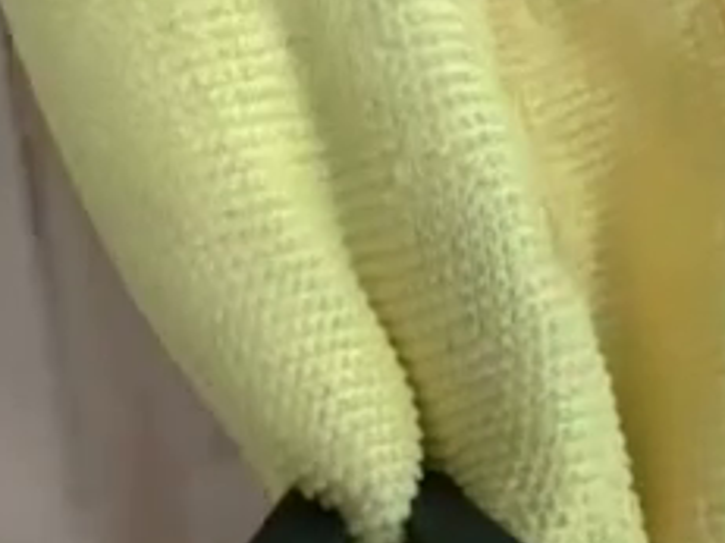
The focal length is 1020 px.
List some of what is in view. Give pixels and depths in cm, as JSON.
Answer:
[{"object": "yellow towel", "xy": [365, 428], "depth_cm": 9.4}]

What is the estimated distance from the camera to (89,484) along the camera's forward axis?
10.3cm

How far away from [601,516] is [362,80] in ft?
0.15

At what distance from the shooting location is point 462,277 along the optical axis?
0.10 metres

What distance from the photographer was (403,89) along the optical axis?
3.95 inches

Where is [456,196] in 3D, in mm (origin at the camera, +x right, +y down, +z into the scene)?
(9, -7, 99)

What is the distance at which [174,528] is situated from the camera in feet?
0.33

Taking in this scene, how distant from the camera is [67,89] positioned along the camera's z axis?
10.4 centimetres

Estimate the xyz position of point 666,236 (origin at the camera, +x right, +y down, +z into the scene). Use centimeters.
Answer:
(2.9, -0.3, 10.3)

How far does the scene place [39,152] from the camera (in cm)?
11.3

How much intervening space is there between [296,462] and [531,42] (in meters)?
0.05

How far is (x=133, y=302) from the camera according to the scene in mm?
107

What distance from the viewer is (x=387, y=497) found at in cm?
9.3
